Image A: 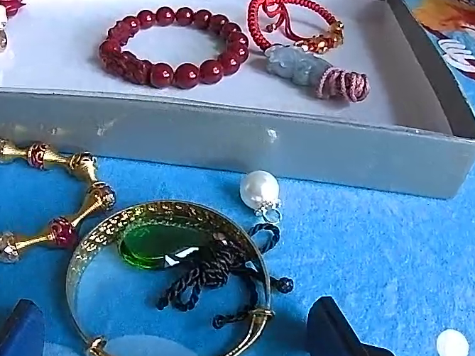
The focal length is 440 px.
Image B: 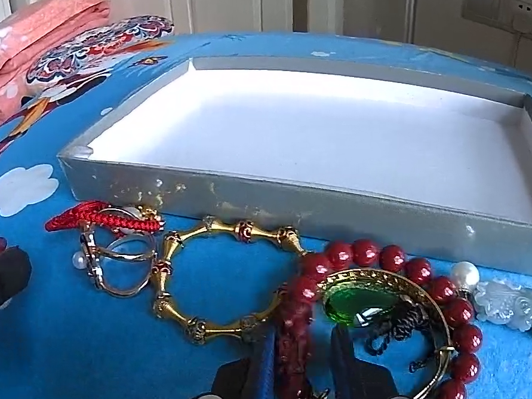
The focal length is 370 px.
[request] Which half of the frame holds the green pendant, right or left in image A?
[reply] left
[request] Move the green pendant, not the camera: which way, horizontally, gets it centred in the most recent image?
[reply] left
